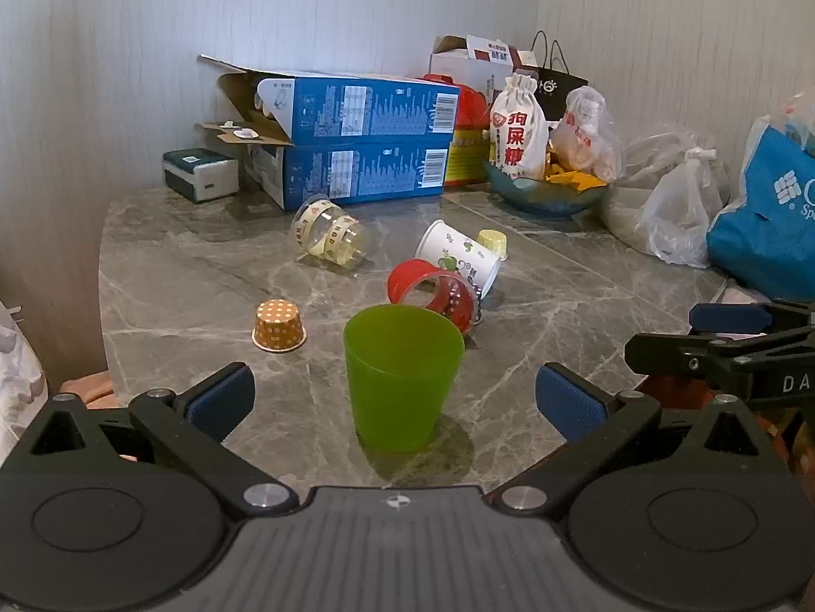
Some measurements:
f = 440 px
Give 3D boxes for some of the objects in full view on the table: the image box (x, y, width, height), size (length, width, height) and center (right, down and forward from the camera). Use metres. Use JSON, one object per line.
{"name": "green plastic cup", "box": [343, 304, 122, 149], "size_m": [0.073, 0.063, 0.082], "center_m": [-0.006, 0.056, 0.293]}

